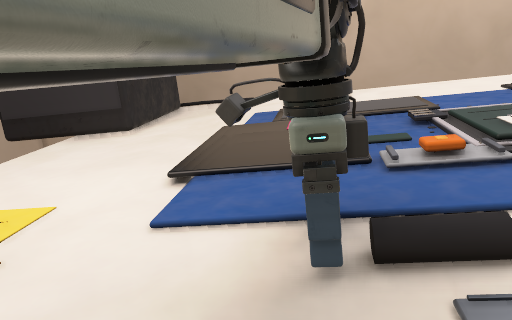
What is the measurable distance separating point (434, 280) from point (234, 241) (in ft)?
0.710

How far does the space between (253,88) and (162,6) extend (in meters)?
2.768

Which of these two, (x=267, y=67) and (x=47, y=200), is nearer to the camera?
(x=47, y=200)

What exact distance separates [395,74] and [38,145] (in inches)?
96.89

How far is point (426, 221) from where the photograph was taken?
39.7 cm

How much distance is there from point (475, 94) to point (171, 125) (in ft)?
3.172

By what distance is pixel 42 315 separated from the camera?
38.7 cm

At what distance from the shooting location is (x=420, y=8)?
8.346ft

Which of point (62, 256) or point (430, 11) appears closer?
point (62, 256)

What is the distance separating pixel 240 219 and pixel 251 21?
1.468 feet

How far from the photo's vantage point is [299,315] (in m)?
0.344

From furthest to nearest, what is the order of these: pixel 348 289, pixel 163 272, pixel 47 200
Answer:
pixel 47 200, pixel 163 272, pixel 348 289

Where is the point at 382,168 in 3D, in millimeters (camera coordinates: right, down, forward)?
(196, 13, 672)

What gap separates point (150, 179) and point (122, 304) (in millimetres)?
434

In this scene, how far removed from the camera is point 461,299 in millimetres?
330

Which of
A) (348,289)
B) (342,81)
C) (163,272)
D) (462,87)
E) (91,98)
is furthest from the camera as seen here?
(462,87)

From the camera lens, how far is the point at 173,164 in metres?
0.905

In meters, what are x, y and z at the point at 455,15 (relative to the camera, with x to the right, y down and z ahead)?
(1.162, -0.841, 2.527)

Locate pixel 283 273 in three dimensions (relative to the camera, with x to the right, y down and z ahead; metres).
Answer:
(0.026, 0.108, 0.411)

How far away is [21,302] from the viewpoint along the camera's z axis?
41.4 cm

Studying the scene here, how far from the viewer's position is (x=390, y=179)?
616 millimetres

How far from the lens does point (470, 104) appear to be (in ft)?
3.763

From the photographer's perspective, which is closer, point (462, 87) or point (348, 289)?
point (348, 289)
